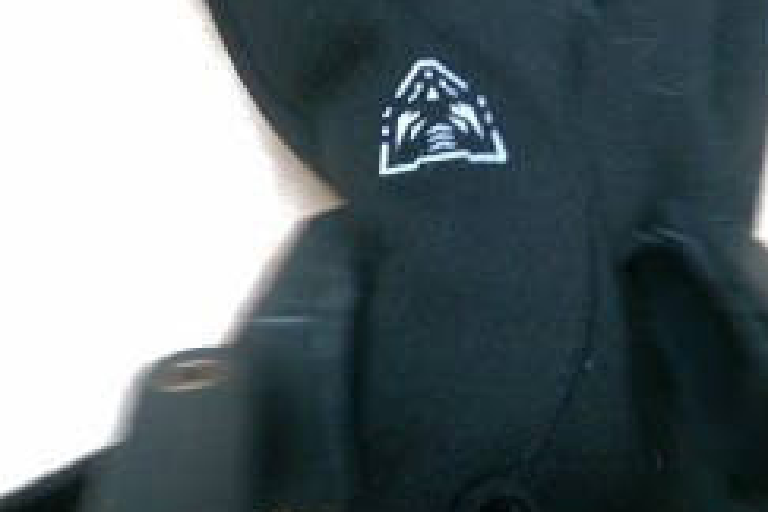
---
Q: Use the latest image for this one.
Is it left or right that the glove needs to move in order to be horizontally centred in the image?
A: left
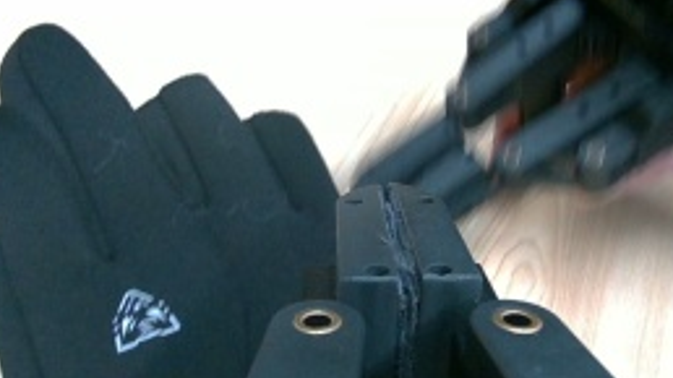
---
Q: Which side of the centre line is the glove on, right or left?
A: left
